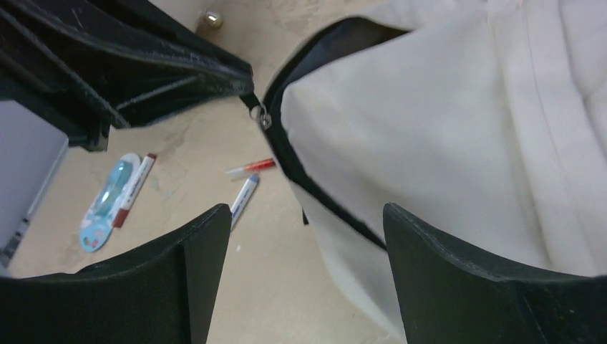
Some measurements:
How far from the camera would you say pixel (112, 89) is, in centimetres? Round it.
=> Roughly 17 cm.
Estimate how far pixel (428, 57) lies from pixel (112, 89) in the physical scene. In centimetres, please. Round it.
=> Roughly 22 cm.
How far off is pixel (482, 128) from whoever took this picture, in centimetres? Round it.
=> Roughly 21 cm.
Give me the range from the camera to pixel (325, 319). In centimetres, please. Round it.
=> Roughly 30 cm.
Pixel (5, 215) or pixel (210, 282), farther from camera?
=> Pixel (5, 215).
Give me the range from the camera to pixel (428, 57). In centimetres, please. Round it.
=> Roughly 24 cm.
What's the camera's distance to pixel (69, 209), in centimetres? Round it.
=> Roughly 55 cm.
